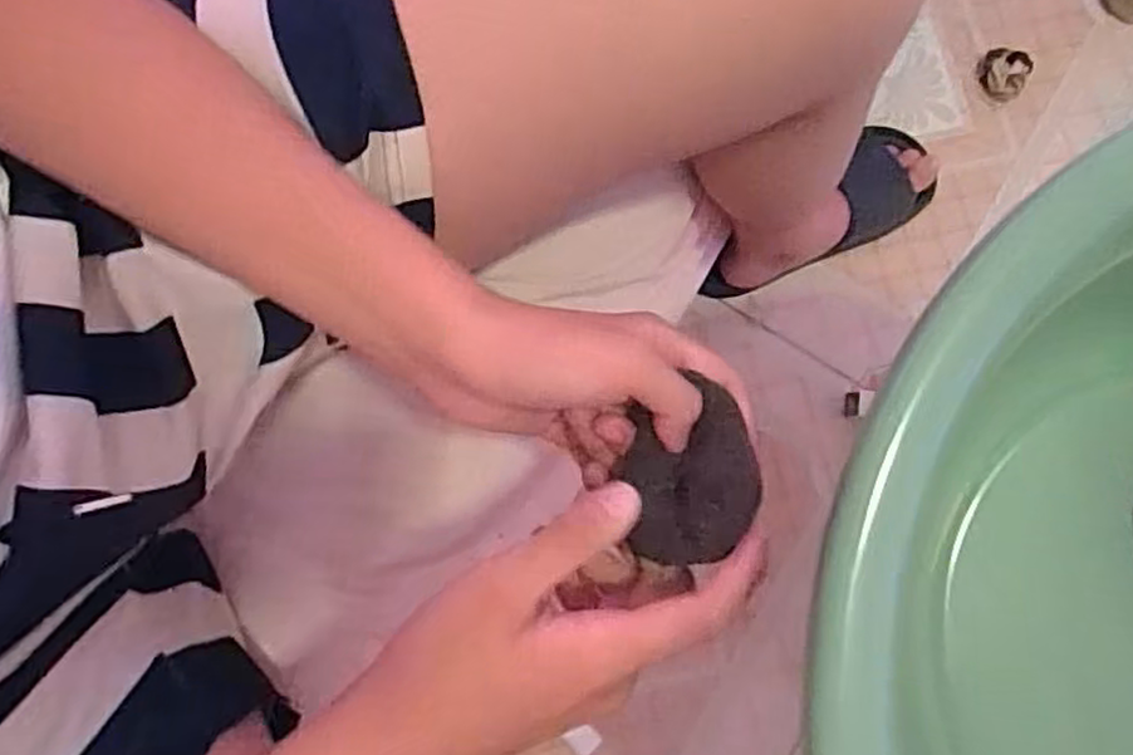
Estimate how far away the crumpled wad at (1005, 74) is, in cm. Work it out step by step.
Edges: (975, 72), (1033, 72)
Actual size ≈ 6.1 cm
Size in pixels = 1033 − 975 = 58 px
Focal length ≈ 840 px
Distance = focal length × actual size ÷ size in pixels = 840 × 6.1 ÷ 58 = 88.3 cm
